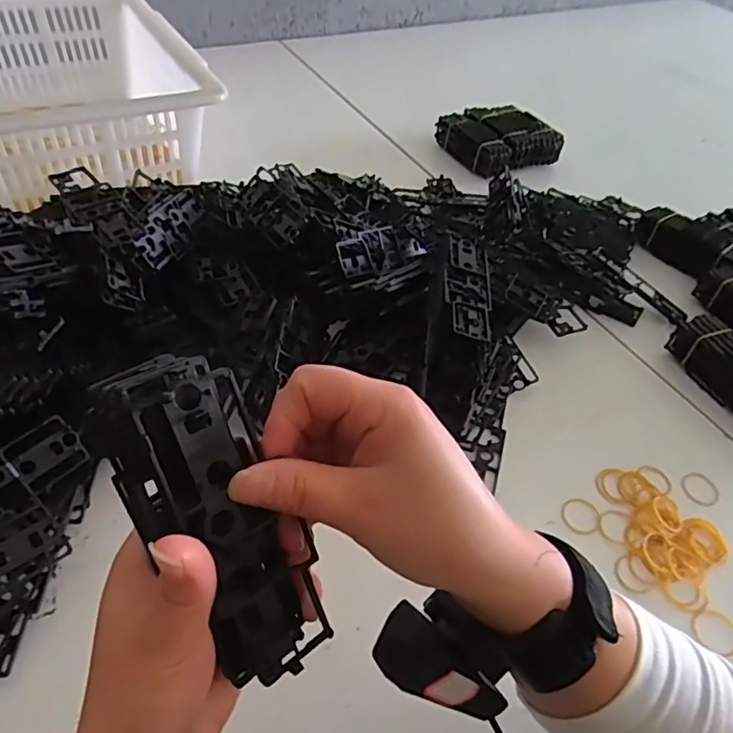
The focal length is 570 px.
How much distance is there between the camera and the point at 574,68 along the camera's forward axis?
138.8 centimetres

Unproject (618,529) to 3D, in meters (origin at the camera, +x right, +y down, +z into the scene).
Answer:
(0.196, 0.127, 0.444)

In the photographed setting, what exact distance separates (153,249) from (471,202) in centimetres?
39.5

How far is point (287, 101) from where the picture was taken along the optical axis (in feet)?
3.282

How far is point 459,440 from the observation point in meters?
0.483

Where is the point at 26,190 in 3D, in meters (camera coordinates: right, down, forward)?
(-0.438, -0.227, 0.735)

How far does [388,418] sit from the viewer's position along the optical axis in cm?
21.3

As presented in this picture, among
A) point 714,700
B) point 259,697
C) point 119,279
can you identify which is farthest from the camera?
point 119,279

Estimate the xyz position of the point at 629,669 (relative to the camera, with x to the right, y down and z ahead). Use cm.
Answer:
(11.5, 13.2, 24.9)

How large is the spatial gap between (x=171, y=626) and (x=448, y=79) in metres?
1.487

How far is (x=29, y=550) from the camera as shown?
1.174 ft

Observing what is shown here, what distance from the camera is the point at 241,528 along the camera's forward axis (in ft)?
0.697

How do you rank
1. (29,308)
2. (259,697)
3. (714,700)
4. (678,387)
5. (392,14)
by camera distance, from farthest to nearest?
(392,14) > (678,387) > (29,308) > (259,697) > (714,700)

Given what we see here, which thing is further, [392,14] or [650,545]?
[392,14]

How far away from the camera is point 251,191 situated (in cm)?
61.2

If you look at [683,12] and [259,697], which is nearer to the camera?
[259,697]

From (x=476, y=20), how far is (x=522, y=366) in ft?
3.650

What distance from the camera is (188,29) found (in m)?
1.033

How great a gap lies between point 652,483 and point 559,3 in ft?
4.648

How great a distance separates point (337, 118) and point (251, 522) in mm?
864

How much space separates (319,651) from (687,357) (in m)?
0.448

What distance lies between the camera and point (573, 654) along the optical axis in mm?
231

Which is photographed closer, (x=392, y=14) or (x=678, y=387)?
(x=678, y=387)
